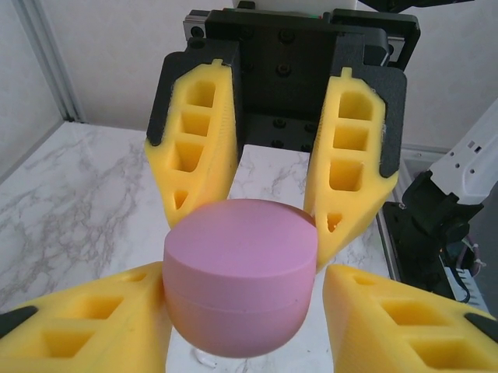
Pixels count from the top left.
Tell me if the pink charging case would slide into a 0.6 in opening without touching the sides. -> no
